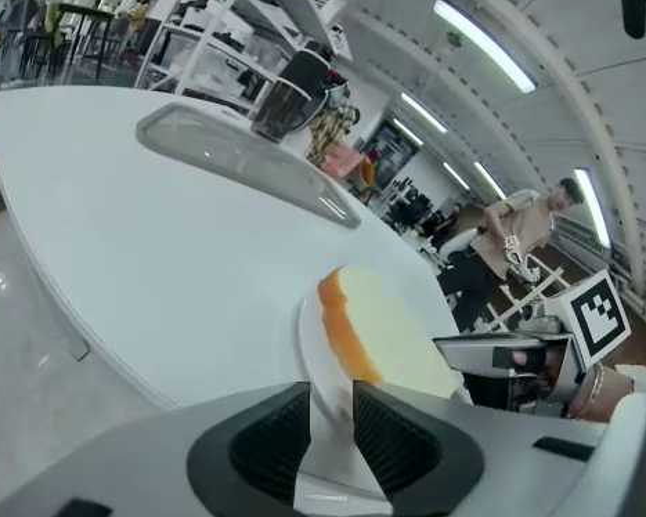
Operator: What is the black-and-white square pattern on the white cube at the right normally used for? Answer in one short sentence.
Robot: It is a marker that cameras use to track position and orientation.
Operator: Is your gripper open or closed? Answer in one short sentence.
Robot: Your gripper is open, with a gap between its two black fingers.
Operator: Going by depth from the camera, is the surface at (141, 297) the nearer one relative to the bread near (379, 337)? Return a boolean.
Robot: true
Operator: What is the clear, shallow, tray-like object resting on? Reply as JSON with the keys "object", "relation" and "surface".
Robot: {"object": "clear tray-like object", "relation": "on", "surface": "white table"}
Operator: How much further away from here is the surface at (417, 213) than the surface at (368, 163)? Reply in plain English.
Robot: 1.999 m.
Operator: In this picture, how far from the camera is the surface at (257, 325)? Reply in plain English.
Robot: Somewhere near 0.125 m.
